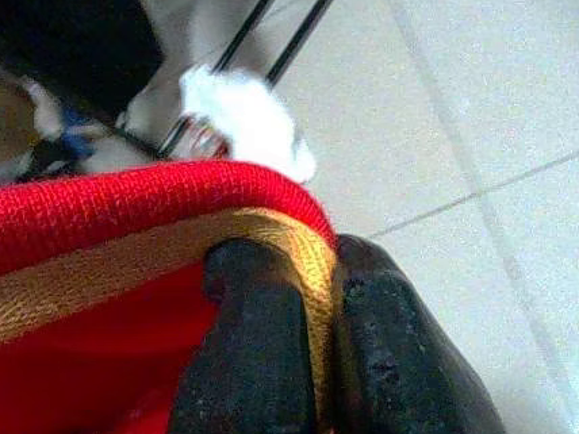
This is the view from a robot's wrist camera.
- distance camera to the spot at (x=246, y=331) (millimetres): 65
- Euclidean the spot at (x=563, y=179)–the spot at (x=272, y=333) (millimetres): 701
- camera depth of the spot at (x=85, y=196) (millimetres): 83
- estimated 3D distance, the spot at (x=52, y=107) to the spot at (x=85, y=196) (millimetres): 1172
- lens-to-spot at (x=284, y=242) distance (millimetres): 89
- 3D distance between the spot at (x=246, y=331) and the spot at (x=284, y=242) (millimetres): 26
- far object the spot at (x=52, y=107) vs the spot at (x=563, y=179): spot at (x=52, y=107)
